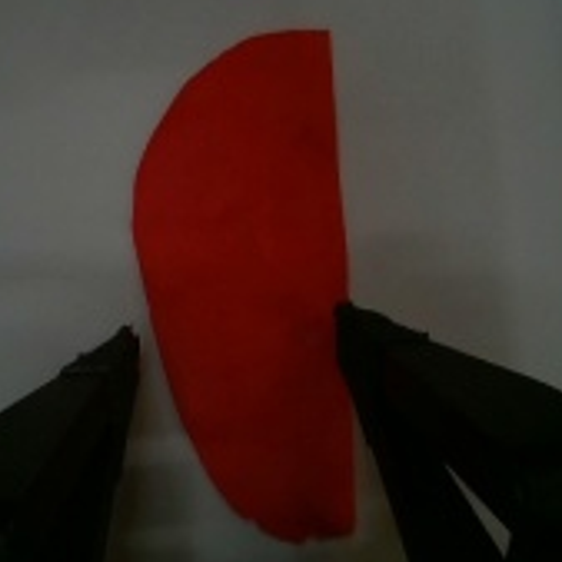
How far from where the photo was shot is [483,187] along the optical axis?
176 mm

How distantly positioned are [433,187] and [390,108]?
0.078 feet

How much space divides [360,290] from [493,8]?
0.290 feet

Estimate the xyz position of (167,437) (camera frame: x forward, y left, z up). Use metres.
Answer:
(0.151, 0.033, -0.034)

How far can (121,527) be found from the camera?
146 mm

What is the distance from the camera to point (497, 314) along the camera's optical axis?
17.3 centimetres

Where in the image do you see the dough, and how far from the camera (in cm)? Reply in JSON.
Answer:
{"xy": [251, 264], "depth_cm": 15.2}

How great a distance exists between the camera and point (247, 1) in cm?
16.6

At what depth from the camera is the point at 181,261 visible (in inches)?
5.87

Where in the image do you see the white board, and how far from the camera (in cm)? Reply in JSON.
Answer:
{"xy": [1, 131], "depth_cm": 14.9}

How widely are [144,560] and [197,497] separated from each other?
20 mm

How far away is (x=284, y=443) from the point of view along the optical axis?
5.92 inches

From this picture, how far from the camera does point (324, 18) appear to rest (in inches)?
6.72

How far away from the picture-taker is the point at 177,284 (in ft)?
0.49

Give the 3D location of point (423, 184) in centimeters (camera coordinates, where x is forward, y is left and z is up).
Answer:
(17.3, -4.6, 2.3)

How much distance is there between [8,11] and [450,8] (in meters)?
0.14
